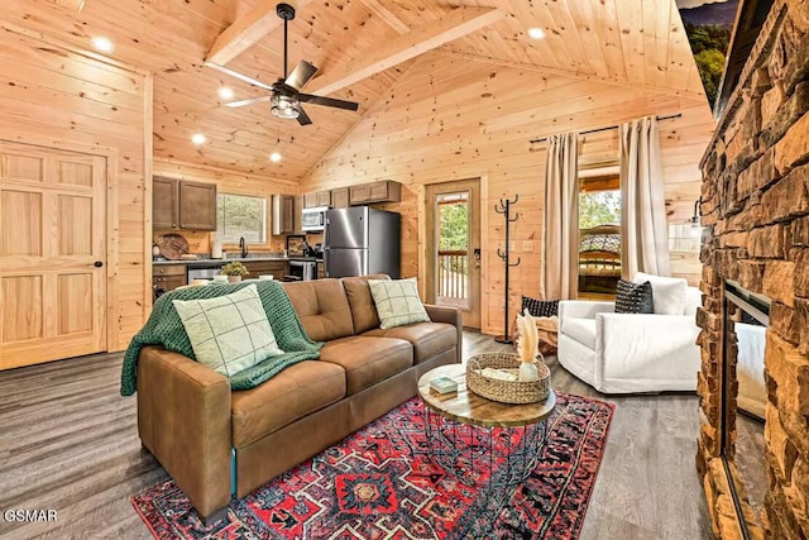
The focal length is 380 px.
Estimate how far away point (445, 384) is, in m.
1.884
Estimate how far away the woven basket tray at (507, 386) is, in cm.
175.7
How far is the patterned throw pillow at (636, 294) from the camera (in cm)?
311.7
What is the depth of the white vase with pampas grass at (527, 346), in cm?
186.0
